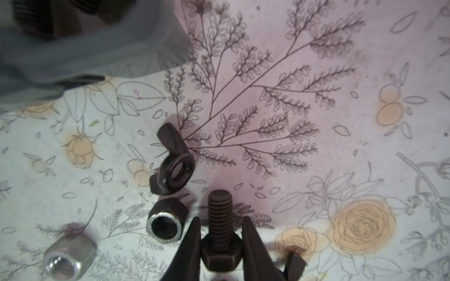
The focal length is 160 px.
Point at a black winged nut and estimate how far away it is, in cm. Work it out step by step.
Position in the image: (174, 165)
Edge pixels: (169, 194), (179, 132)
Span in pixels = sqrt((179 - 169)^2 + (194 - 132)^2) = 63 px
Actual span: about 3.0 cm
Depth = focal length * actual span / span in pixels = 160 * 3.0 / 63 = 7.6 cm
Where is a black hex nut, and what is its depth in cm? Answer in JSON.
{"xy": [166, 224], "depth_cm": 9.2}
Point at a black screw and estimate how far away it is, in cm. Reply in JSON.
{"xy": [219, 233], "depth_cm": 8.2}
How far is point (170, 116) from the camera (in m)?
0.09
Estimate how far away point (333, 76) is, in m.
0.08
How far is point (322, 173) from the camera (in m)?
0.09
